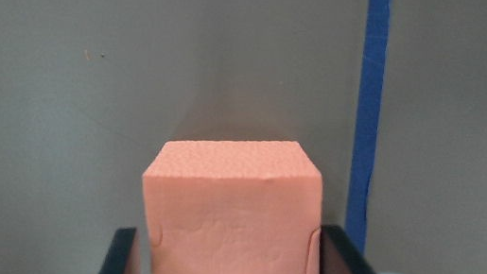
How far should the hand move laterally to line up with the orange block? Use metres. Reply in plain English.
Relative to the jaws, the side-to-side position of the orange block is 0.001 meters right.

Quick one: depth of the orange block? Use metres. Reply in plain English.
In this image, the depth of the orange block is roughly 0.142 meters.

